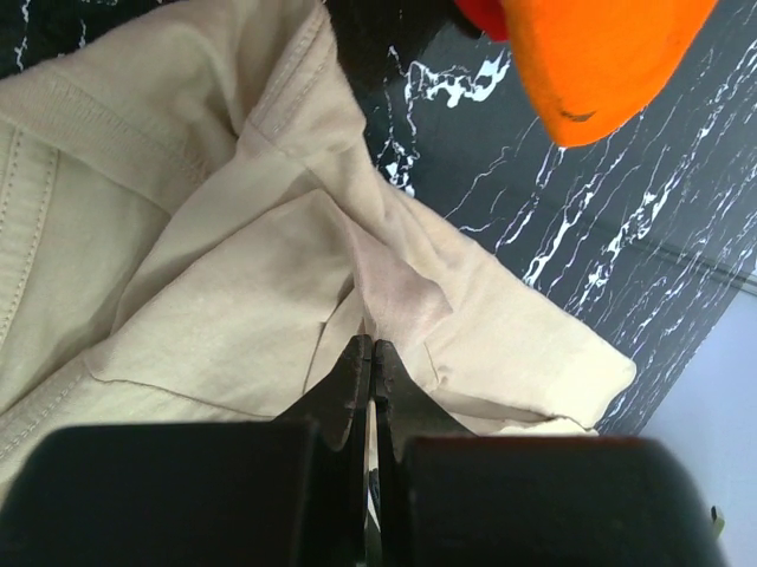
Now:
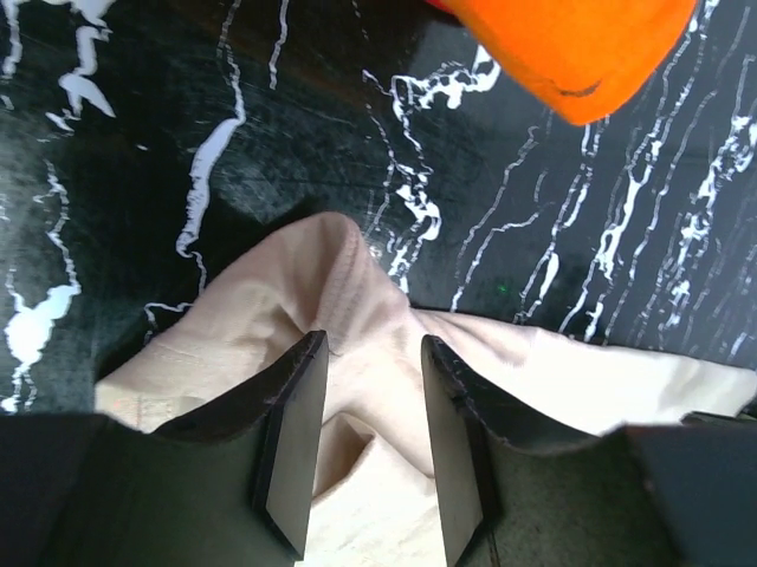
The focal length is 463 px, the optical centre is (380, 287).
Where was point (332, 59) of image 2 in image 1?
[368, 26]
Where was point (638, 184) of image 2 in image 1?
[568, 224]
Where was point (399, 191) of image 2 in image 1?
[388, 167]
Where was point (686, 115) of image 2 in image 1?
[616, 178]
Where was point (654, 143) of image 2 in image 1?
[588, 193]
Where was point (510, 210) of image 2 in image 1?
[469, 214]
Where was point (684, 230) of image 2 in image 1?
[590, 276]
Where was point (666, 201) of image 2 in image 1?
[584, 246]
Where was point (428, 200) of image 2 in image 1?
[409, 182]
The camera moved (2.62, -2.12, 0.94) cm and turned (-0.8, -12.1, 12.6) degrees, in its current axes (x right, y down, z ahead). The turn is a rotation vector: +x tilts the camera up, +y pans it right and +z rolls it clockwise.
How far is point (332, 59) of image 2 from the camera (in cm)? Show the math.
Match in image 1: (368, 26)
Lens distortion: small
Corrected for the turn = (368, 26) rotated by (0.8, 12.1, -12.6) degrees = (408, 15)
Shift in x = 408 - 332 = 76 px
Pixels from centre = 408 - 380 = 28 px
Depth = (focal length * move right - pixels from centre * move ahead) / shift = (463 * 2.62 - 28 * 0.94) / 76 = (1213.06 - 26.32) / 76 = 1186.74 / 76 = 15.6 cm
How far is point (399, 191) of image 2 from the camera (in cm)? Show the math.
Match in image 1: (388, 167)
Lens distortion: small
Corrected for the turn = (388, 167) rotated by (0.8, 12.1, -12.6) degrees = (459, 148)
Shift in x = 459 - 399 = 60 px
Pixels from centre = 459 - 380 = 79 px
Depth = (focal length * move right - pixels from centre * move ahead) / shift = (463 * 2.62 - 79 * 0.94) / 60 = (1213.06 - 74.26) / 60 = 1138.8 / 60 = 19.0 cm
